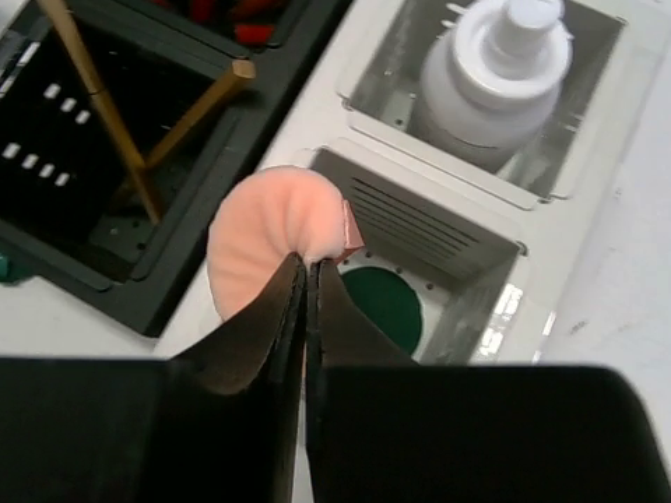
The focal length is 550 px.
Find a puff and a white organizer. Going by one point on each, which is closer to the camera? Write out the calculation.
Puff: pixel (284, 211), depth ≈ 14.7 cm
White organizer: pixel (482, 243), depth ≈ 19.1 cm
Depths: 14.7 < 19.1
Closer: puff
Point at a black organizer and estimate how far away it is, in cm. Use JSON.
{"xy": [20, 166], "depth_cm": 21.6}
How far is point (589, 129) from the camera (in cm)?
18.3
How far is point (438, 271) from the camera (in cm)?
27.7
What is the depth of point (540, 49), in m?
0.148
